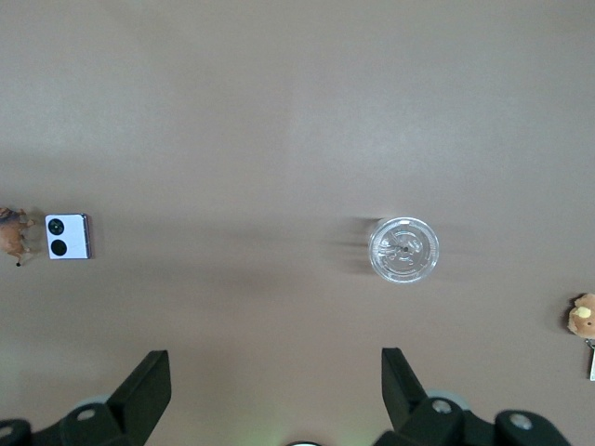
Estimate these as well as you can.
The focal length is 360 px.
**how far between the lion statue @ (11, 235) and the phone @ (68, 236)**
Somewhere around 0.106 m.

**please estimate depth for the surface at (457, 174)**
It's about 0.631 m away.

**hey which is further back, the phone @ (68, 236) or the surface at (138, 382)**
the phone @ (68, 236)

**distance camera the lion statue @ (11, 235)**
Roughly 0.668 m from the viewpoint.

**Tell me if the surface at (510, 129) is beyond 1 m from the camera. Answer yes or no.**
No

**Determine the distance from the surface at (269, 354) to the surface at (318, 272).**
Close to 0.192 m.

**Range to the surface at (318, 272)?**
That's 0.673 m.

